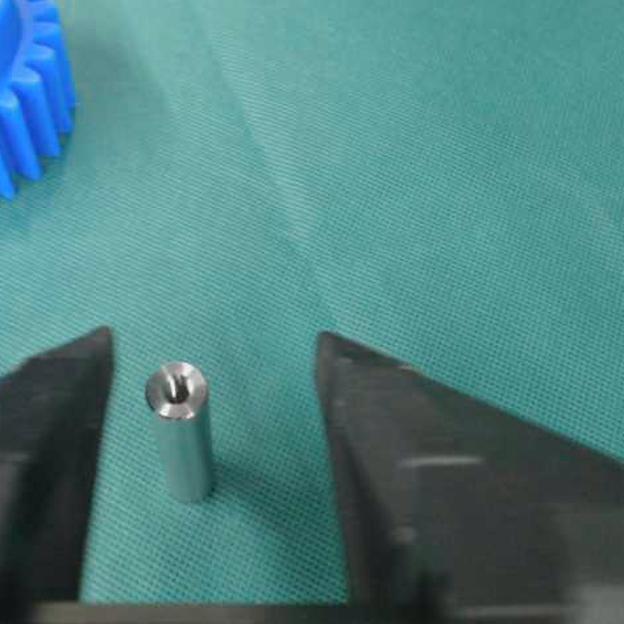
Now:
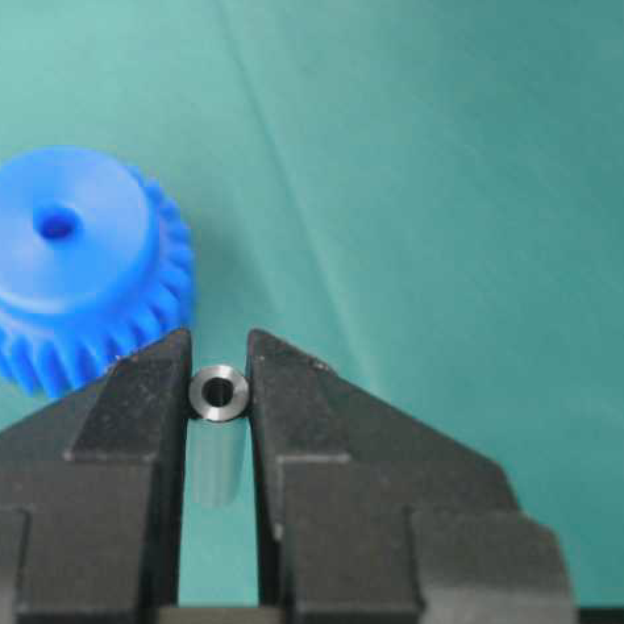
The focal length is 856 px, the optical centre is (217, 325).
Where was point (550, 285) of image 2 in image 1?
[482, 62]
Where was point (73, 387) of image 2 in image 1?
out of view
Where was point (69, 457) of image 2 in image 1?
on the gripper
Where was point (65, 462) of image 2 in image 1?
on the gripper
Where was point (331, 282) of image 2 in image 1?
[232, 77]
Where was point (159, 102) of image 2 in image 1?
out of view
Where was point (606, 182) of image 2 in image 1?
out of view
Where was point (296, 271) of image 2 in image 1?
[193, 69]
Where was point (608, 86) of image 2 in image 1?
out of view
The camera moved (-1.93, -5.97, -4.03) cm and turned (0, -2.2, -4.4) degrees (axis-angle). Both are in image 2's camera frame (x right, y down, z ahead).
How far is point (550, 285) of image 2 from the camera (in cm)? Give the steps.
Match in image 1: (482, 62)
Lens distortion: small
Without the rotation = (482, 62) rotated by (0, 2.2, 4.4) degrees = (538, 81)
Shift in y = 81 - 285 = -204 px
Pixels from centre = 81 - 325 = -244 px
Depth = (focal length × move down - pixels from centre × move ahead) / shift = (856 × (-5.97) - (-244) × (-4.03)) / (-204) = (-5110.32 - 983.32) / (-204) = -6093.64 / (-204) = 29.9 cm
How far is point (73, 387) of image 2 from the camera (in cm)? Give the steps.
Match in image 1: out of view, so can't triangulate
Depth by eye ≈ 27.3 cm
